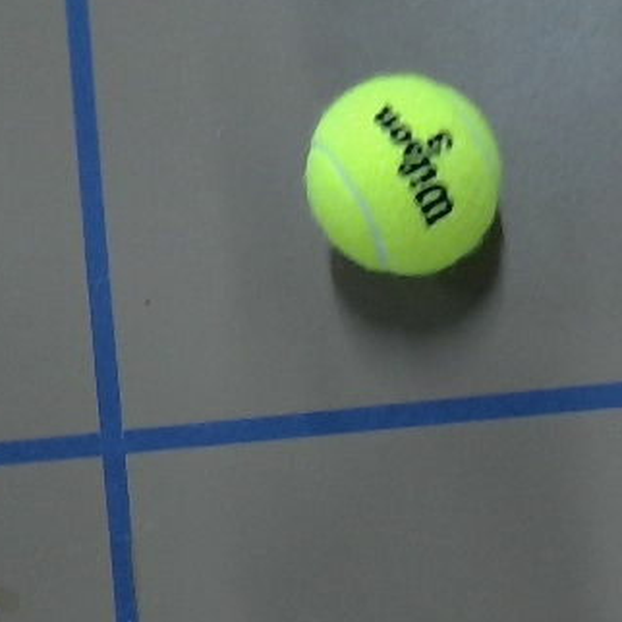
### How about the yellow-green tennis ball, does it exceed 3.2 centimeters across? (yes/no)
yes

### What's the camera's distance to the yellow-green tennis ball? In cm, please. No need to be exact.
31 centimeters

